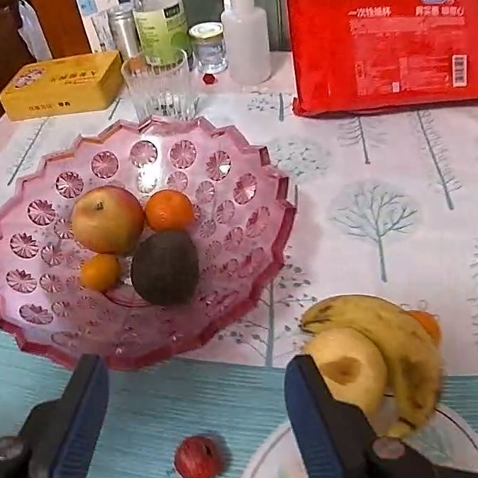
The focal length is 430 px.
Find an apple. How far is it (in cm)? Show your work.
Location: (108, 218)
Edges: (70, 216), (144, 224)
Size in the image = sqrt((144 - 70)**2 + (224 - 216)**2) = 74 px
Real size ~ 6.8 cm
Distance = focal length * real size / size in the image = 430 * 6.8 / 74 = 39.5 cm
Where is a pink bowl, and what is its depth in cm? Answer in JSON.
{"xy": [25, 324], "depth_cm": 31.9}
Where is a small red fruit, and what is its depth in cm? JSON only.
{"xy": [198, 459], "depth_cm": 26.6}
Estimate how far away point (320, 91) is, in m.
0.474
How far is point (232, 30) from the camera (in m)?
0.526
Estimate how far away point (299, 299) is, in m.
0.363
